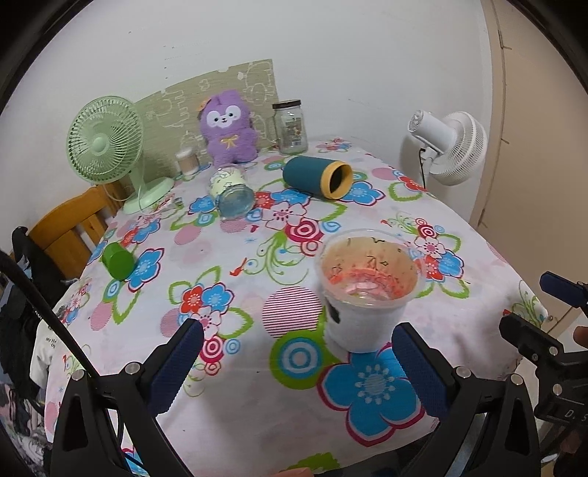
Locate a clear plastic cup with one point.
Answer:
[366,290]

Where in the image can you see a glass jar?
(232,193)

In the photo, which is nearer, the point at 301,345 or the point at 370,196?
the point at 301,345

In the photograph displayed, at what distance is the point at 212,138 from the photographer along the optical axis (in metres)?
0.50

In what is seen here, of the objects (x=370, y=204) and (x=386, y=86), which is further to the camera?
(x=386, y=86)

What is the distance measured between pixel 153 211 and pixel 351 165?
463 millimetres

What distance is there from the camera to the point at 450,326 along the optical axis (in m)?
0.17

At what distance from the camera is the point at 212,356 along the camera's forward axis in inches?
7.31

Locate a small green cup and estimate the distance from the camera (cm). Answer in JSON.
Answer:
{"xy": [118, 259], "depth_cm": 26.8}

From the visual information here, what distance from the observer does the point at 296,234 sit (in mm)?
295

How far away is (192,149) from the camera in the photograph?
553mm

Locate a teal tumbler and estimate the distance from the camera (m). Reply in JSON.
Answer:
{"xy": [318, 176], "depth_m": 0.317}

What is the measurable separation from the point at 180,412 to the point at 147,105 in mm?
723

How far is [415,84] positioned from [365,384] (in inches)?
36.83

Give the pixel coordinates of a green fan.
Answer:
(107, 147)

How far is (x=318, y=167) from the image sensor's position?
1.050 feet

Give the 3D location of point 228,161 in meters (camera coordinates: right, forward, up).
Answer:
(-0.178, 0.536, 0.248)

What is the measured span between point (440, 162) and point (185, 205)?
768 mm

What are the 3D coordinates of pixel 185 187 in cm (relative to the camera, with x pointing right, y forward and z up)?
(-28.5, 51.2, 17.7)

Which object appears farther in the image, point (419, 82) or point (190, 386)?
point (419, 82)

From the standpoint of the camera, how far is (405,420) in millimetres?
120

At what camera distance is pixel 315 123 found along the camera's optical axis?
62.4cm
